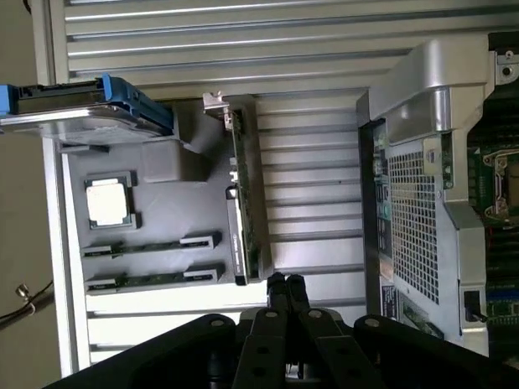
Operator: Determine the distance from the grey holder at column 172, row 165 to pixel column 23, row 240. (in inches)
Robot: 51.5 in
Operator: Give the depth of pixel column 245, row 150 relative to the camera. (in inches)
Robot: 14.4 in
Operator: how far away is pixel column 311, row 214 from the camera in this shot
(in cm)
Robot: 37.2 cm
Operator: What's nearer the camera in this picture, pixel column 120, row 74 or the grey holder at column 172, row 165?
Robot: the grey holder at column 172, row 165
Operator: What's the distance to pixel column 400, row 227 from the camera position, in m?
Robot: 0.293 m
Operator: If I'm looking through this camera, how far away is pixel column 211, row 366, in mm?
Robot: 99 mm
